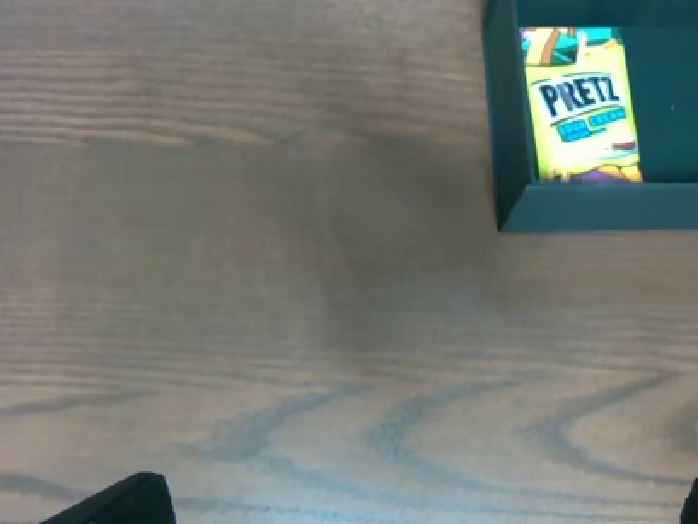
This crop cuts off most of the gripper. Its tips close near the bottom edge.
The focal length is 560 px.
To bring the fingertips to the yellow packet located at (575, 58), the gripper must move 114 mm right, 58 mm up and 374 mm forward.
